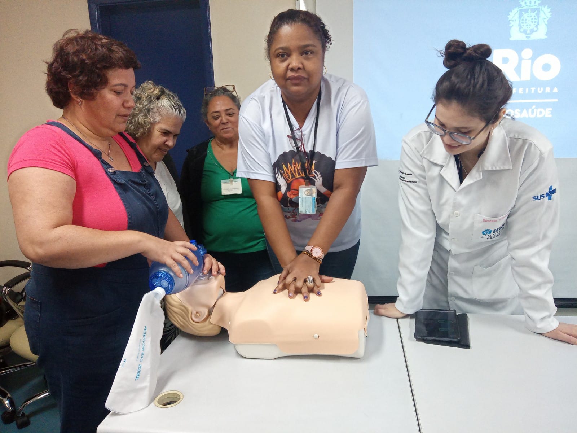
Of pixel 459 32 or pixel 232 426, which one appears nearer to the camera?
pixel 232 426

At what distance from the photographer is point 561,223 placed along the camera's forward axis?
2455 millimetres

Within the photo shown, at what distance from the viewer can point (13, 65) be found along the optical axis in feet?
9.32

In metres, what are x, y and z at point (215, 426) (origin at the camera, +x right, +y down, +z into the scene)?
(-0.16, 0.47, 0.87)

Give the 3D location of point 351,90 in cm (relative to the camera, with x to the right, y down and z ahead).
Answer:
(23, -47, 144)

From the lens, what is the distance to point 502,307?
1472mm

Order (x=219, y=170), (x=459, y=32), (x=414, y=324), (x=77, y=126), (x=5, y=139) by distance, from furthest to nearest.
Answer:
(x=5, y=139)
(x=459, y=32)
(x=219, y=170)
(x=414, y=324)
(x=77, y=126)

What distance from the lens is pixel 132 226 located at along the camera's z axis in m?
1.09

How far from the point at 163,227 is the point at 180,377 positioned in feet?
1.59

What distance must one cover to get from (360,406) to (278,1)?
96.4 inches

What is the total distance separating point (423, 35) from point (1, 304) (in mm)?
3009

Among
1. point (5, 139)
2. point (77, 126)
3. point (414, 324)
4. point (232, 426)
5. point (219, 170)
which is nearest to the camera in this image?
point (232, 426)

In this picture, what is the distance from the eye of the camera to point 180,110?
1819 millimetres

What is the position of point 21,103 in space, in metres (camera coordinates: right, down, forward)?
(-1.99, -0.84, 2.90)

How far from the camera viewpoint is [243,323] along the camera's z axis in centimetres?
109

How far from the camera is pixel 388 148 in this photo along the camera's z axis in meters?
2.56

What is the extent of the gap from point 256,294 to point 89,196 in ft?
1.78

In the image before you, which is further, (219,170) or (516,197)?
(219,170)

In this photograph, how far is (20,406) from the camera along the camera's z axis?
2.05 metres

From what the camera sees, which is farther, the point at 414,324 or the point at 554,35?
the point at 554,35

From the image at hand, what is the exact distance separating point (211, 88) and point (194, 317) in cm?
140

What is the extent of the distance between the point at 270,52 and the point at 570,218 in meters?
2.22

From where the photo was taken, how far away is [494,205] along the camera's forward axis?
4.08 ft
